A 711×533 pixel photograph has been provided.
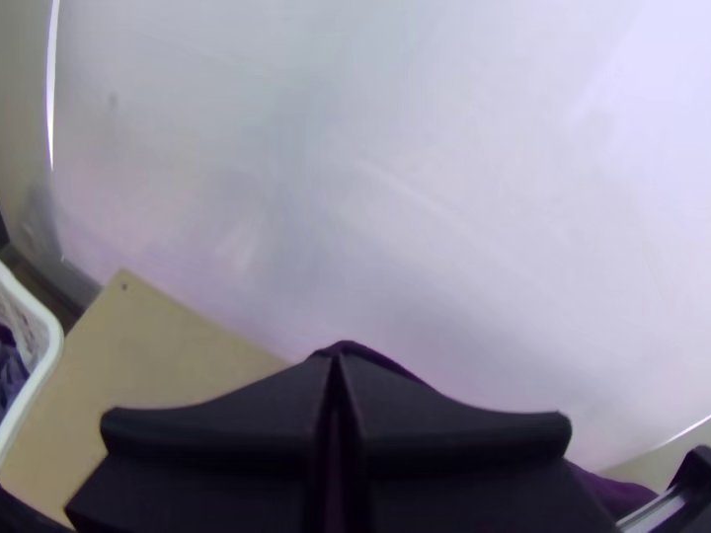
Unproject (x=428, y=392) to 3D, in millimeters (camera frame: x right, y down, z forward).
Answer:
(15, 25, 65)

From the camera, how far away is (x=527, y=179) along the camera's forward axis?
1.111 ft

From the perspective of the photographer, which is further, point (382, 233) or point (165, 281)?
point (165, 281)

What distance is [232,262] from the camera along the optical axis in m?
0.53

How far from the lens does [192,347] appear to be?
0.39 metres

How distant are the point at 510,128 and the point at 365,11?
0.19 m

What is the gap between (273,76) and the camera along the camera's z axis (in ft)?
1.07

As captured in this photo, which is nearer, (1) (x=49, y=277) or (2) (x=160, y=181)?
(2) (x=160, y=181)

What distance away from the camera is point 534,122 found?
0.977ft

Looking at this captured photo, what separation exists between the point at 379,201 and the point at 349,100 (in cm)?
12.7

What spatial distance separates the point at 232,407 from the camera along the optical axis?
51mm

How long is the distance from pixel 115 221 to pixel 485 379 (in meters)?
0.77

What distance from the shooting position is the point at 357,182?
393 mm

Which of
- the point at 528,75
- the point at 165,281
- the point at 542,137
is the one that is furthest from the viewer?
the point at 165,281

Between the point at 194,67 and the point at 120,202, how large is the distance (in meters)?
0.31

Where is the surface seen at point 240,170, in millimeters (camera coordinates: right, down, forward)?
(-149, -127, 415)

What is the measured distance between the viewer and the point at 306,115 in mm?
352

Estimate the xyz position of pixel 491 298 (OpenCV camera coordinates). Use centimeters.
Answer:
(19.4, 4.5, 45.9)

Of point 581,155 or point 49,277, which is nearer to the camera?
point 581,155

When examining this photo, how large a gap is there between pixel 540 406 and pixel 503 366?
17.8 cm

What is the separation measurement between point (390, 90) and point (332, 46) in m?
0.08

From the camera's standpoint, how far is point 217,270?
1.802ft

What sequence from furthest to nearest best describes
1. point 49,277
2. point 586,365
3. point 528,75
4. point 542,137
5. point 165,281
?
point 49,277 > point 165,281 > point 586,365 > point 542,137 > point 528,75
